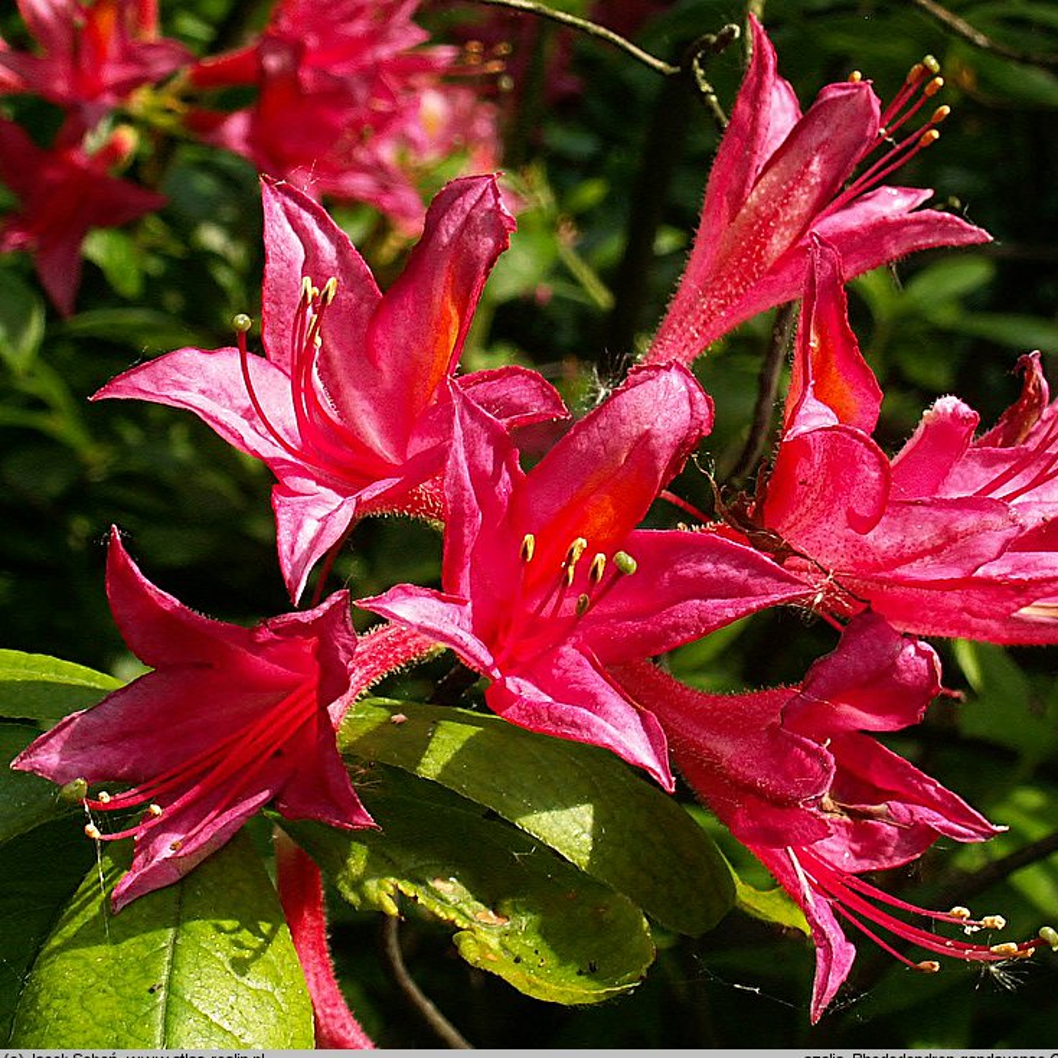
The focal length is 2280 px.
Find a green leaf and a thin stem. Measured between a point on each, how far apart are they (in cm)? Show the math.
Green leaf: pixel (559, 803), depth ~ 17.9 cm
Thin stem: pixel (766, 395), depth ~ 23.0 cm
Difference across the image ~ 4.0 cm
Depth difference = 23.0 - 17.9 = 5.1 cm
Straight-line distance = sqrt(difference across the image**2 + depth difference**2) = sqrt(4.0**2 + 5.1**2) = 6.5 cm
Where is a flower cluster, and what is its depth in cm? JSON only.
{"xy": [593, 502], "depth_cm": 18.1}
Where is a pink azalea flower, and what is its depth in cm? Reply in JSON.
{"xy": [956, 503], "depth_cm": 18.1}
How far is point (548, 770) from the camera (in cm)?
18.2
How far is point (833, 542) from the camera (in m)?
0.186
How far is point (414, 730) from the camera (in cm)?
18.4
